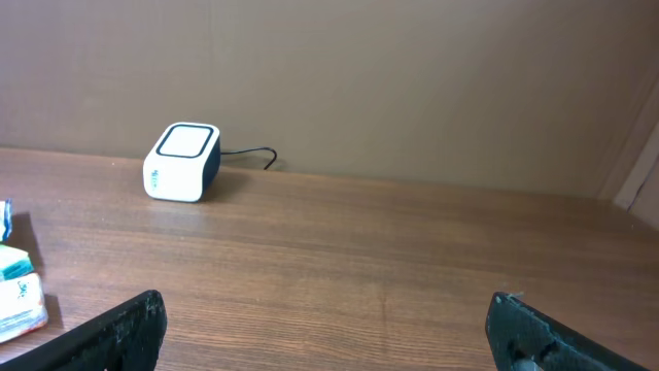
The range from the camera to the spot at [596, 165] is 627 millimeters.
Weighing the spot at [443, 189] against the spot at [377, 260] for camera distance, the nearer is the spot at [377, 260].
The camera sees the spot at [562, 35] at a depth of 539 millimeters.
